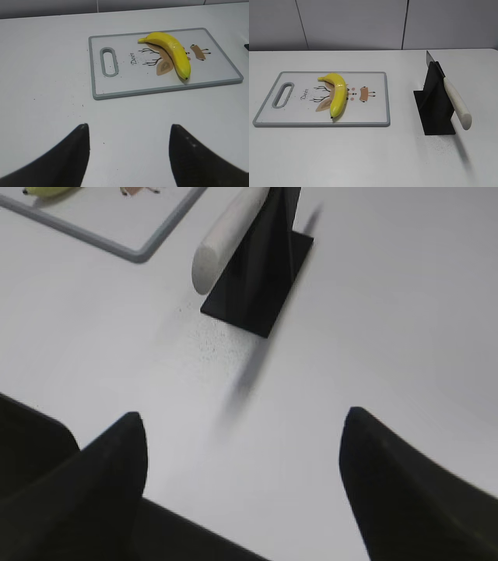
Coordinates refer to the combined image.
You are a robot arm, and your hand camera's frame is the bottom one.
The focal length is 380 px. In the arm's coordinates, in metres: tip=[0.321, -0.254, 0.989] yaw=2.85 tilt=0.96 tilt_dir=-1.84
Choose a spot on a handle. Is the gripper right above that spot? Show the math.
Handle: pixel (226, 241)
Going straight down, the gripper lands at: (254, 528)
Offset right in the image ≈ -0.013 m
Offset up in the image ≈ 0.158 m
Image right, in the arm's axes = (cos(yaw), sin(yaw)) = (cos(2.85), sin(2.85)) = (-0.958, 0.287)
Image up, in the arm's axes = (-sin(yaw), cos(yaw)) = (-0.287, -0.958)
Move = offset right * image right + offset up * image up = -0.013 * (-0.958, 0.287) + 0.158 * (-0.287, -0.958) = (-0.033, -0.155) m
Target = tip + move = (0.321, -0.254) + (-0.033, -0.155) = (0.288, -0.409) m
Length of the move = sqrt((-0.033)^2 + (-0.155)^2) = 0.158 m
Lined up (within 0.02 m)? 0.158 >= 0.02, so no
